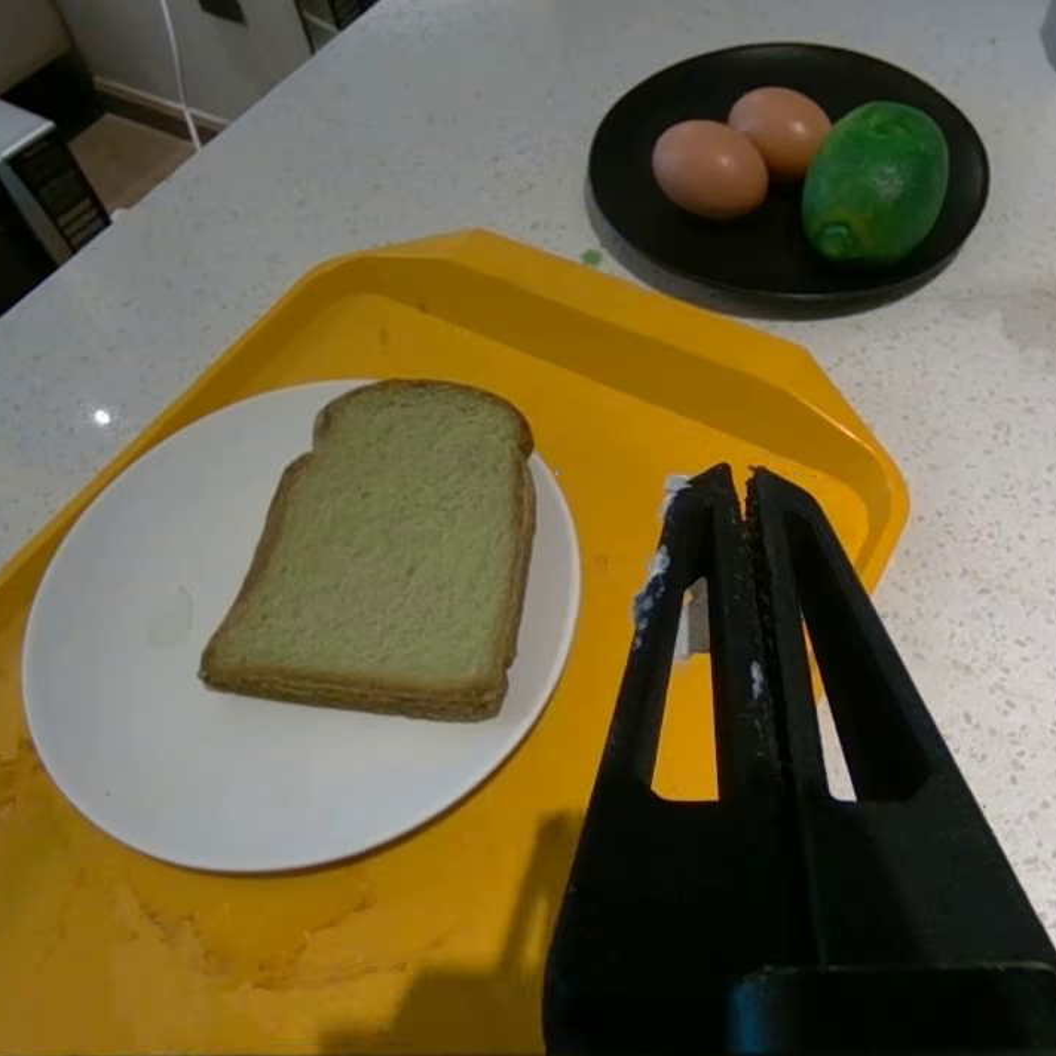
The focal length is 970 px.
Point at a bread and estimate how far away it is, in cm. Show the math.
Position in the image: (370, 626)
Edges: (265, 526), (526, 566)
Size in the image = √((526 − 265)² + (566 − 526)²) = 264 px
Real size ≈ 10.3 cm
Depth = focal length × real size ÷ size in the image = 970 × 10.3 ÷ 264 = 37.8 cm
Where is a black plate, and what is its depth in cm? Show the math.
Position in the image: (746, 257)
Edges: (588, 173), (986, 173)
Size in the image = 986 − 588 = 398 px
Real size ≈ 20.5 cm
Depth = focal length × real size ÷ size in the image = 970 × 20.5 ÷ 398 = 50.0 cm
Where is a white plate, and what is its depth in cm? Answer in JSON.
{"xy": [244, 784], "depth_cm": 33.1}
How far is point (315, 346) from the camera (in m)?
0.451
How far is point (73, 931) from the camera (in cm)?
31.5
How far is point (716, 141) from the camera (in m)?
0.463
